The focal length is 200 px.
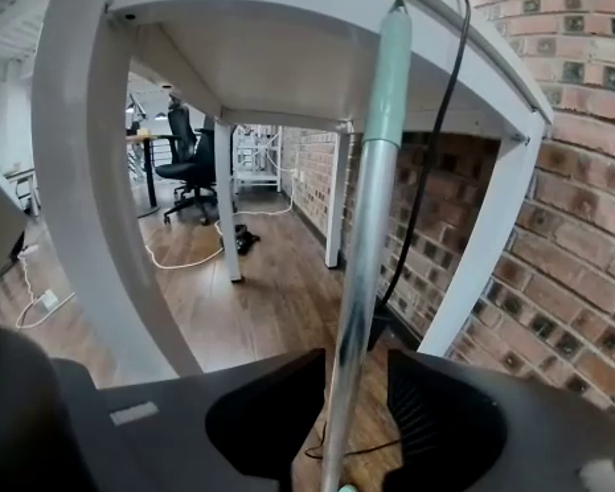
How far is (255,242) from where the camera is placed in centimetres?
136.3

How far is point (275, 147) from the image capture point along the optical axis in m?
2.615

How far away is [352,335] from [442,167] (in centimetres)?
51.6

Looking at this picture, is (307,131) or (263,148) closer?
(307,131)

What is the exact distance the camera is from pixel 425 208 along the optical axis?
1.610ft

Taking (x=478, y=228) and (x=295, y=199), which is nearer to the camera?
(x=478, y=228)

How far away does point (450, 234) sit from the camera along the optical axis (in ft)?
1.366

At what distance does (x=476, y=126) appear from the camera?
25.0cm

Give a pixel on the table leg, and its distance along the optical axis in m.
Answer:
(492, 251), 0.256 m

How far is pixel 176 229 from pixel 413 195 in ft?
5.606

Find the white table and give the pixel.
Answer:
(262,0)

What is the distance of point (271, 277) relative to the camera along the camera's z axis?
102.1 centimetres

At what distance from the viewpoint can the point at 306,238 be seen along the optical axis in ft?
4.762

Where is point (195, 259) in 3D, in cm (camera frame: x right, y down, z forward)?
(-66.5, 7.7, 115.2)

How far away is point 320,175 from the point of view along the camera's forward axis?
1287 mm

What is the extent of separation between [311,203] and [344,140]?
721 mm

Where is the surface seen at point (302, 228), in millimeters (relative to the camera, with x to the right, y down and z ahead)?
(-45, -145, 1638)

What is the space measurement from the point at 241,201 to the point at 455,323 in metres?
2.315

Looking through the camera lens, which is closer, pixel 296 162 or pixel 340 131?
pixel 340 131
